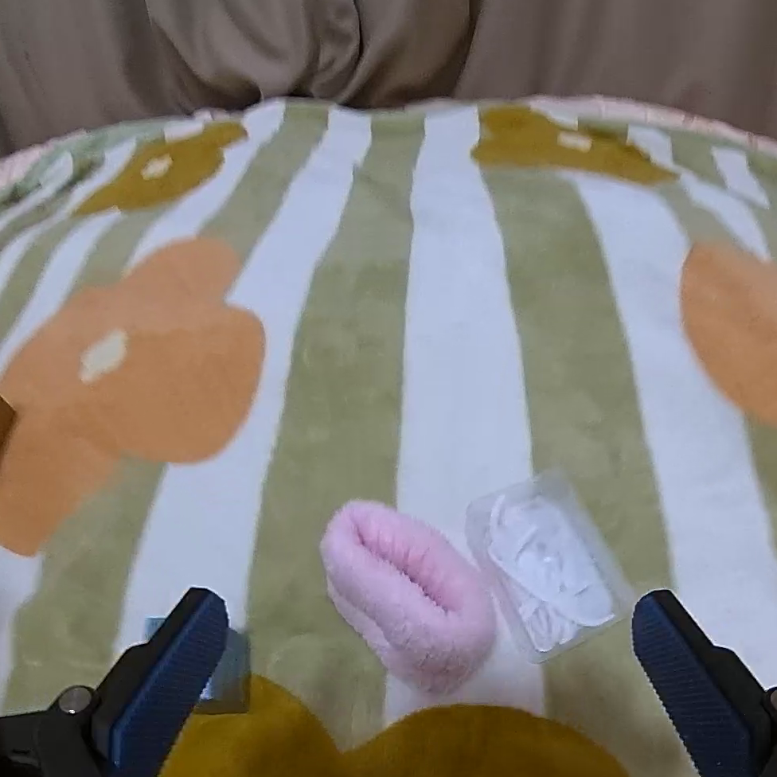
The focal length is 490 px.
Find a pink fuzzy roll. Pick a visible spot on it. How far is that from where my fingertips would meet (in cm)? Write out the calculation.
Where the fingertips would meet: at (429, 590), depth ≈ 12.9 cm
Pink fuzzy roll: at (400, 583), depth ≈ 17.3 cm
Forward = object depth − fingertip depth = 17.3 − 12.9 = 4.4 cm
Right of the fingertips ≈ -1.0 cm
Down from the fingertips ≈ 1.0 cm
Distance = √(forward² + right² + down²) = √(4.4² + (-1.0)² + 1.0²) = 4.6 cm
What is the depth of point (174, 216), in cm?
42.2
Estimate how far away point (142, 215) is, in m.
0.434
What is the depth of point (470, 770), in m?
0.157
